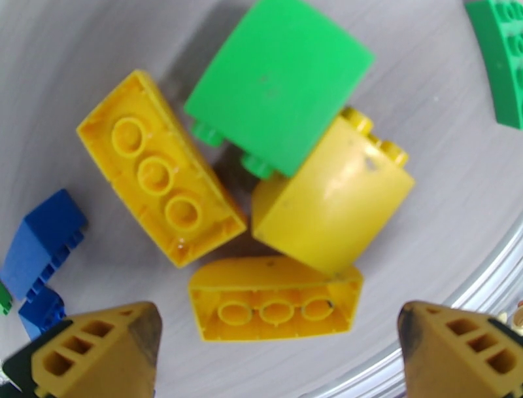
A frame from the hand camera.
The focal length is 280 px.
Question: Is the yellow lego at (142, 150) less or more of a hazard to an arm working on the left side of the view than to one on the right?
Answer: more

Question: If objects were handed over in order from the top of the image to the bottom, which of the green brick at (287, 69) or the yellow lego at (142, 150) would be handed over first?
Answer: the green brick

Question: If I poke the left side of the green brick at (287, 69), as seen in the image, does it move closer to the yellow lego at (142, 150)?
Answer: no

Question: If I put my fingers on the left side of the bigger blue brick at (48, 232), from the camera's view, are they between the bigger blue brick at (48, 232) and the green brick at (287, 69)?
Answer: no

